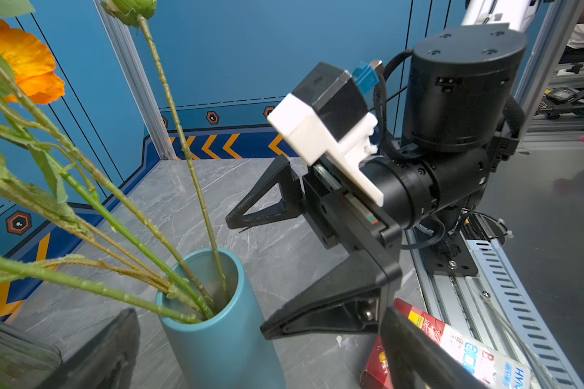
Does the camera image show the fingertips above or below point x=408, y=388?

above

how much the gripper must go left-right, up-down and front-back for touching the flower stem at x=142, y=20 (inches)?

3.9 left, 4.2 up, 7.4 forward

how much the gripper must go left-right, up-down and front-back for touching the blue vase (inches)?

1.0 left, 4.4 down, 2.0 forward

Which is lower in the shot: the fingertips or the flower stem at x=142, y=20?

the fingertips

